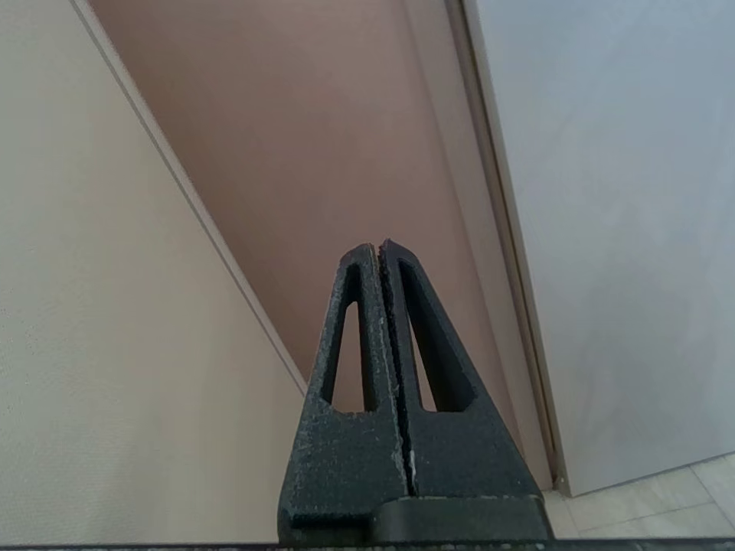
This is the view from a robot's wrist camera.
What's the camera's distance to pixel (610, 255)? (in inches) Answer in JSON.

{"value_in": 22}

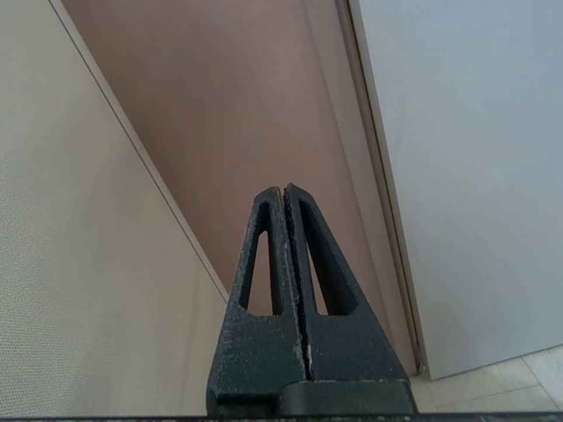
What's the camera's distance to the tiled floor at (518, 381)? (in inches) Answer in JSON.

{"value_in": 29}

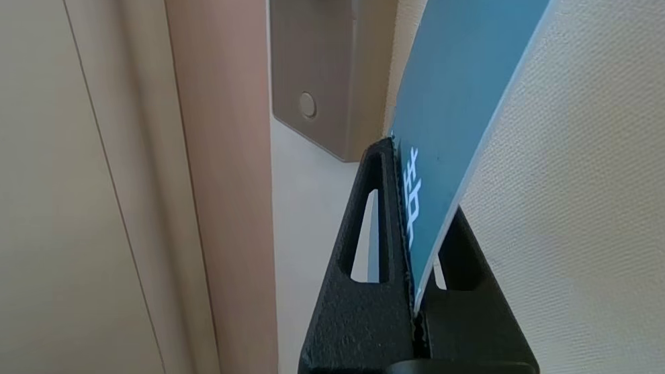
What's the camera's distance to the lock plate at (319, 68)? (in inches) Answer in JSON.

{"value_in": 8}

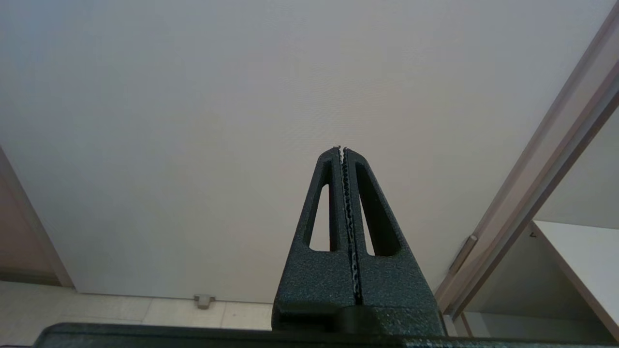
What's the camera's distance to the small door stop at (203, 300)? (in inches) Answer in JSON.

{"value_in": 30}

